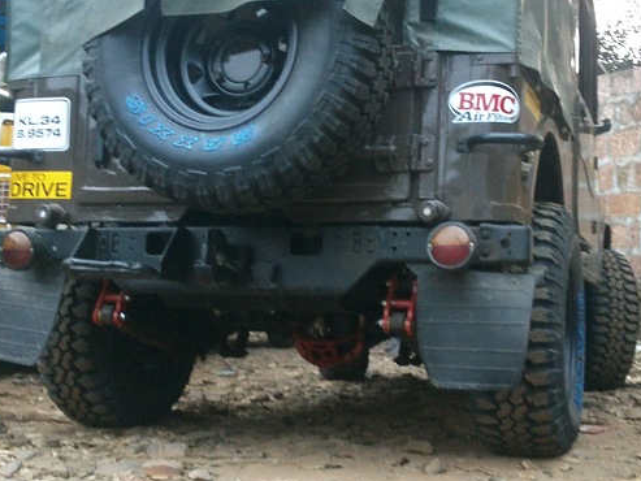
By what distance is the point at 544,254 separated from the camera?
3649 mm

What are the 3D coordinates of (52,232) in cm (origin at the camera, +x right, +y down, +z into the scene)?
(-106, -3, 392)

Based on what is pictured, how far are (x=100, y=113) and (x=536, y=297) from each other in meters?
1.68

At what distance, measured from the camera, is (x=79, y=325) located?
411 cm

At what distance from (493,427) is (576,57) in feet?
7.86

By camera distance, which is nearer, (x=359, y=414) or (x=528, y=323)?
(x=528, y=323)

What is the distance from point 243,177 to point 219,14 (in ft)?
2.09

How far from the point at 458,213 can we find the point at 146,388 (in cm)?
182

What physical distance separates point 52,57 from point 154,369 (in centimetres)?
146

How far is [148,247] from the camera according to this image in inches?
146

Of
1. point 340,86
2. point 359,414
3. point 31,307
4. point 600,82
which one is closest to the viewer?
point 340,86

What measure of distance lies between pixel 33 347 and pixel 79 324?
29 cm

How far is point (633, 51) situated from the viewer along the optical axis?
554 inches

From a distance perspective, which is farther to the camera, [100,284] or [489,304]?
[100,284]

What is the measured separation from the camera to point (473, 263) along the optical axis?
10.9 ft

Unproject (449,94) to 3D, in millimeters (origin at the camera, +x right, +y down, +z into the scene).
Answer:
(458, -520, 3487)

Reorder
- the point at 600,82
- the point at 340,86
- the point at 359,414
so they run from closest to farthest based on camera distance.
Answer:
the point at 340,86 < the point at 359,414 < the point at 600,82

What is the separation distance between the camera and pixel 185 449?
13.0 ft

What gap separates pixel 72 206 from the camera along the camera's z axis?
13.1 feet

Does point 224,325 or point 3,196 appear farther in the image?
point 3,196

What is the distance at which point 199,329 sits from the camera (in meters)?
4.52

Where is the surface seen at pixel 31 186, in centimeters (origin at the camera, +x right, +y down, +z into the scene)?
(-119, -22, 409)

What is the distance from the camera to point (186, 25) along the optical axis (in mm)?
3480
